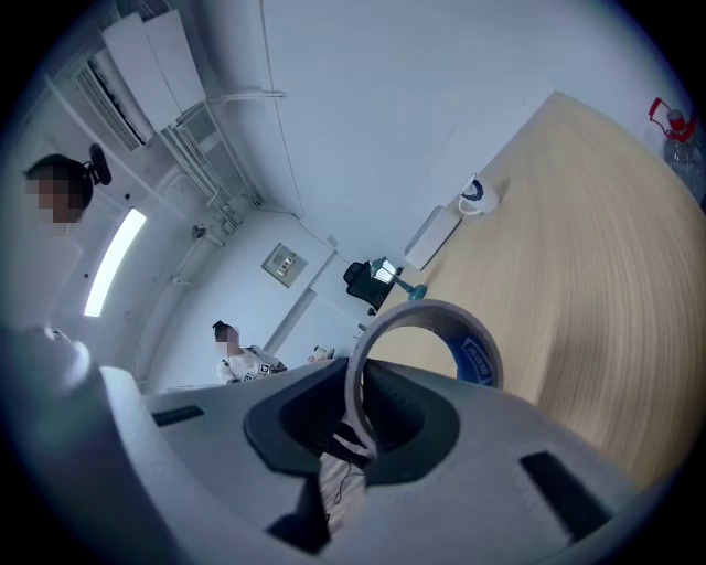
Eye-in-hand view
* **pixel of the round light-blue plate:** not in the image
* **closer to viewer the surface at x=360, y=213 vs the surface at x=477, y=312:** surface at x=477, y=312
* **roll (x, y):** x=478, y=356
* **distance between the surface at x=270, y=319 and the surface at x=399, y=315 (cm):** 239
